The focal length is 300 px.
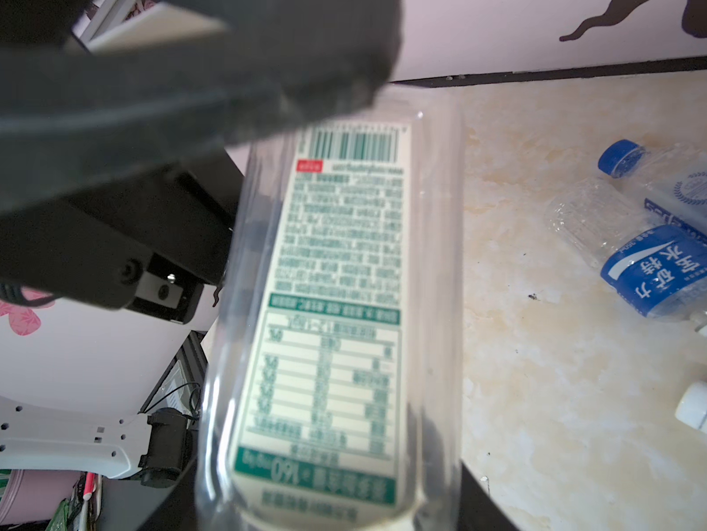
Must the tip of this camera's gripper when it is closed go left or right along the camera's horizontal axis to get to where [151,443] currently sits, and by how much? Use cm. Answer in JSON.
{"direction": "left", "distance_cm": 26.8}

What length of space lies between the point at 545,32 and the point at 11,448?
81.3 centimetres

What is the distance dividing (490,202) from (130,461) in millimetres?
571

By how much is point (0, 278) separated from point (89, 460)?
1.396 feet

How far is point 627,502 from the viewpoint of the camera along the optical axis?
26.0 cm

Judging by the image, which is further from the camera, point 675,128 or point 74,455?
point 675,128

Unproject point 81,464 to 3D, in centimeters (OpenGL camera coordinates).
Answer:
(-32.1, -21.9, -32.9)

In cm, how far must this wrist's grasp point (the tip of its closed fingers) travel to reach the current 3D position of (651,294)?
29.1

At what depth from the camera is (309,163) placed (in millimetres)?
70

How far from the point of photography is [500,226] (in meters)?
0.402

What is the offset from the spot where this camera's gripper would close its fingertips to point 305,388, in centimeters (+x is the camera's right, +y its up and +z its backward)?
(0.1, 2.4, 3.9)

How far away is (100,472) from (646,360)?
0.592 m

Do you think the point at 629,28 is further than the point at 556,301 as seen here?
Yes

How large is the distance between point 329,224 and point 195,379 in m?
0.712

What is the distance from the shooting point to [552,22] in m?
0.431

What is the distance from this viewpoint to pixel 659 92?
0.366 meters

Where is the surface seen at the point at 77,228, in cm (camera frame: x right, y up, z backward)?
(-6.9, 0.9, -6.7)

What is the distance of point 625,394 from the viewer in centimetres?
28.3

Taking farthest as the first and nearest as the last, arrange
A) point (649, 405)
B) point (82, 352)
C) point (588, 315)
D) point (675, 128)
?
point (82, 352) > point (675, 128) > point (588, 315) > point (649, 405)

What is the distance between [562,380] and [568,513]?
98mm

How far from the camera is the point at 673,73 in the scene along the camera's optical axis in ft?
1.202

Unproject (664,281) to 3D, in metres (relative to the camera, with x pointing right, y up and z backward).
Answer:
(0.234, -0.010, -0.251)

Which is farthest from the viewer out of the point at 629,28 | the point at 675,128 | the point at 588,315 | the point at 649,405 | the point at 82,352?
the point at 82,352

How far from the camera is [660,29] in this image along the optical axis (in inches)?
14.94

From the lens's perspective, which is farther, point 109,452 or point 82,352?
point 82,352

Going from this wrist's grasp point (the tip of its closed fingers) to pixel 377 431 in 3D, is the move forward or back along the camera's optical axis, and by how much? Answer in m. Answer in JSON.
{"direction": "back", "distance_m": 0.041}

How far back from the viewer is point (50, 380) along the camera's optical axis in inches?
22.70
